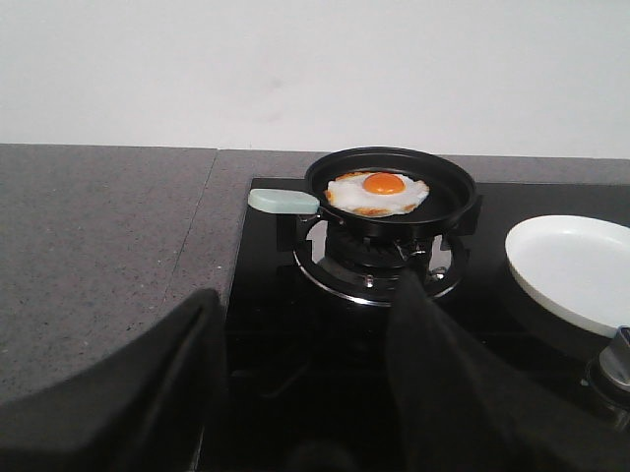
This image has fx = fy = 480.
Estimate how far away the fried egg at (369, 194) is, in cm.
47.5
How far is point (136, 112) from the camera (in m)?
0.70
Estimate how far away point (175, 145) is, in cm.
73.2
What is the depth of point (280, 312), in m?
0.43
